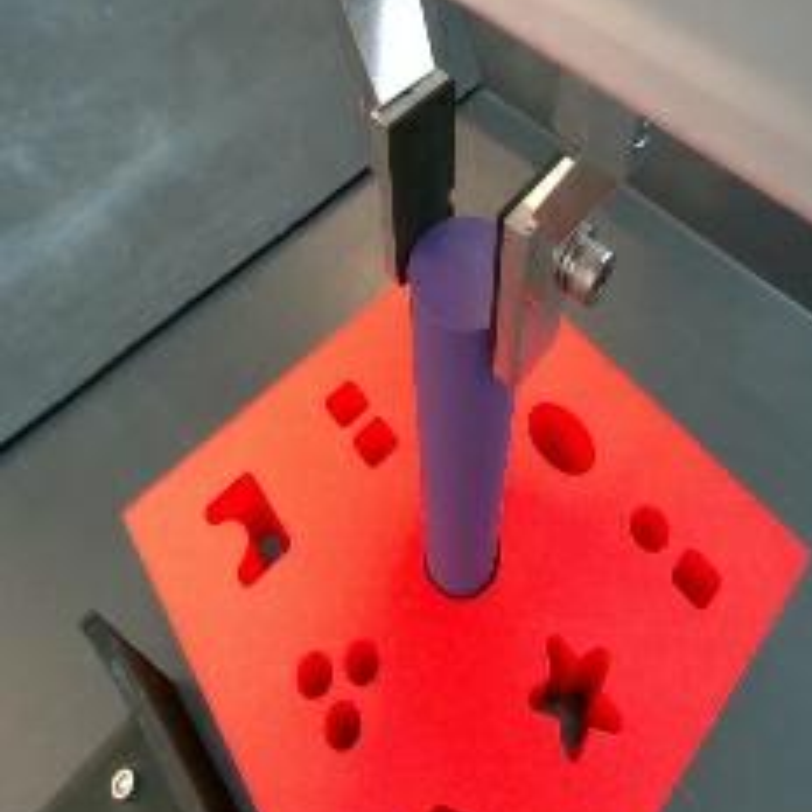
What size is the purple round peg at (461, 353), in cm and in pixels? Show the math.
True size ≈ 12.8 cm
Edges: (452, 218), (477, 592)
Size in pixels = √((477 − 452)² + (592 − 218)²) = 375 px
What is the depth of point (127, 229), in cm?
36.8
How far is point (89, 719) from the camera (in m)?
0.268
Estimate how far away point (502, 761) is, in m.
0.212
